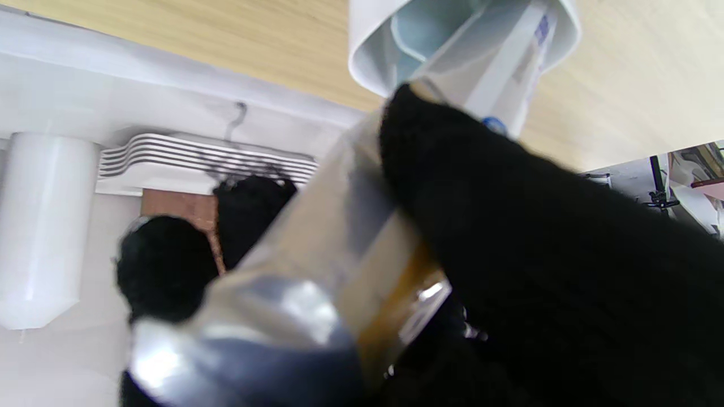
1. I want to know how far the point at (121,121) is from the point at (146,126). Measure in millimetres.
It's about 22 millimetres.
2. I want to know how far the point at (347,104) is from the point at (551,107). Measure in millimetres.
It's about 282 millimetres.
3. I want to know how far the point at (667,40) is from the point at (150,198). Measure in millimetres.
It's about 544 millimetres.
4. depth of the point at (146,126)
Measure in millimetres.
It's 324 millimetres away.
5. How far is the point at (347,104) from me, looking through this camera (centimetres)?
Around 41.4 centimetres.
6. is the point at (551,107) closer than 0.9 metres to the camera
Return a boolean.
True
